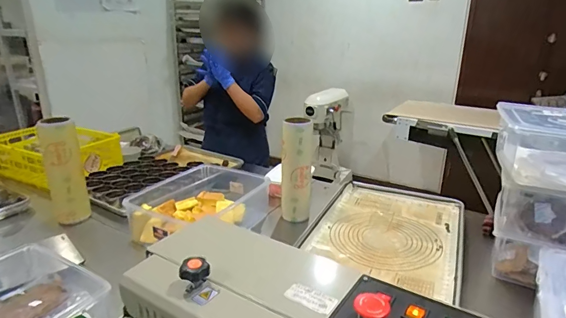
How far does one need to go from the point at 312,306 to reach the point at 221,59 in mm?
1281

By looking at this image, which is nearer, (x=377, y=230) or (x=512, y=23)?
(x=377, y=230)

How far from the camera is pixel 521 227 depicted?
2.884 ft

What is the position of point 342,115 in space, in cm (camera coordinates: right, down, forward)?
(44.4, -32.9, 289.7)

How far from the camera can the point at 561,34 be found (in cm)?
227.6

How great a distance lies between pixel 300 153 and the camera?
1.13 metres

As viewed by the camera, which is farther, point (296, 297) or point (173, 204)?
point (173, 204)

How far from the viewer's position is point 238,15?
5.078ft

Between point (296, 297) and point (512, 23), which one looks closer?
point (296, 297)

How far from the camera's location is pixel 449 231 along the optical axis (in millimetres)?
1115

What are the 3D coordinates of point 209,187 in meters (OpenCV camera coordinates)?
(-0.273, 0.104, 1.431)

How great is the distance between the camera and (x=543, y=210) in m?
0.84

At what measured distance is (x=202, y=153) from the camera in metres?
1.77

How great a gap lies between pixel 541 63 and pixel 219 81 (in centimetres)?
204.4

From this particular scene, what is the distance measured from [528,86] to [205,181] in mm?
2166

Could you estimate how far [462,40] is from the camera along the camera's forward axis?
260.5 centimetres

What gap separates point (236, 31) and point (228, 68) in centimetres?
15.0

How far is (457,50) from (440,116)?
546mm

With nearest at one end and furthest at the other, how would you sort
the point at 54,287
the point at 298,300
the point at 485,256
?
the point at 298,300 < the point at 54,287 < the point at 485,256

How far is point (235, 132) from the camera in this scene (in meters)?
1.76

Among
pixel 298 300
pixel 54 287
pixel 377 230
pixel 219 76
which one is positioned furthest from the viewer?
pixel 219 76

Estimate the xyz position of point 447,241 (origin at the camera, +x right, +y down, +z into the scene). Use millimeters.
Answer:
(456, 227, 1066)

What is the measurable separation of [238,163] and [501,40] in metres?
1.96
